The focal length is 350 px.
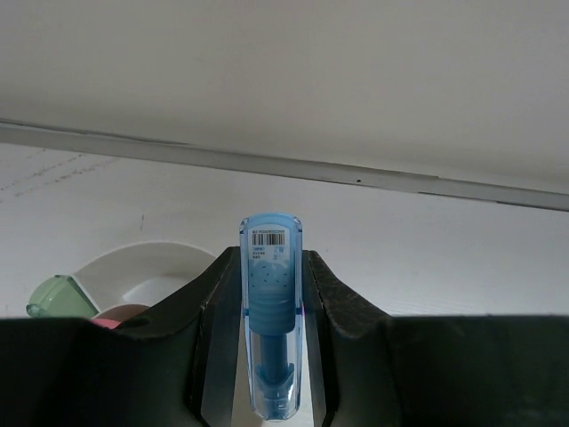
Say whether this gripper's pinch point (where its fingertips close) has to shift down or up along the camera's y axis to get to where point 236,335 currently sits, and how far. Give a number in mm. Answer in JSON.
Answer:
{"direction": "down", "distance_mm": 21}

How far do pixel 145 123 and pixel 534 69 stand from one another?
1.140ft

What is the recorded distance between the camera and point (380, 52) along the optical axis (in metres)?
0.248

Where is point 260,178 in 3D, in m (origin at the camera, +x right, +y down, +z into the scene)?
(-0.028, -0.041, 0.356)

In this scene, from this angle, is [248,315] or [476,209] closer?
[248,315]

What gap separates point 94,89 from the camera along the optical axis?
32.4cm

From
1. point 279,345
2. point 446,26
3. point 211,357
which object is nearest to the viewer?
point 211,357

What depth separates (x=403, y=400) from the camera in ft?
0.097

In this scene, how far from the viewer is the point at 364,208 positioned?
344 millimetres

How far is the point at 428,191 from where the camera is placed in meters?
0.362

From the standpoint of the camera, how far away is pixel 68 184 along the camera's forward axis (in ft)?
1.141

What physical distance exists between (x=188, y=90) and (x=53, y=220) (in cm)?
18.0

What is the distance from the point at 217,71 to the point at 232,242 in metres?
0.149

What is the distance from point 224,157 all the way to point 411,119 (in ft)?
0.635

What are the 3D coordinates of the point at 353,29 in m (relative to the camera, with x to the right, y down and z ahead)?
(0.045, -0.128, 0.235)

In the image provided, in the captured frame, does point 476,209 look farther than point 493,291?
Yes

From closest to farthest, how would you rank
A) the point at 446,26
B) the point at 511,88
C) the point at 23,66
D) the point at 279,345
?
the point at 279,345, the point at 446,26, the point at 511,88, the point at 23,66

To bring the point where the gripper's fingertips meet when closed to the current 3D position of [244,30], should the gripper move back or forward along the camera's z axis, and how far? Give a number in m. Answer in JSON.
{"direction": "forward", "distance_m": 0.096}

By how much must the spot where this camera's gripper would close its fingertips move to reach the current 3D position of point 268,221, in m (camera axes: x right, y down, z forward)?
(-0.001, -0.015, -0.009)

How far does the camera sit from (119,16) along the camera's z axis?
0.814 ft

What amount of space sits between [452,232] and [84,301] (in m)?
0.312

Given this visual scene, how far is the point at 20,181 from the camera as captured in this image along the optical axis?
13.69 inches

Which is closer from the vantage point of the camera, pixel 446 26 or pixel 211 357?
pixel 211 357

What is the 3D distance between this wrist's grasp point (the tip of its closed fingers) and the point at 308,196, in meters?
0.204

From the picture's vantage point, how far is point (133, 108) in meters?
0.344

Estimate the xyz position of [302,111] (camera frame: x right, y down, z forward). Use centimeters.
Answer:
(1.4, -9.6, 31.3)

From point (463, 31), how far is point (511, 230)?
0.203 m
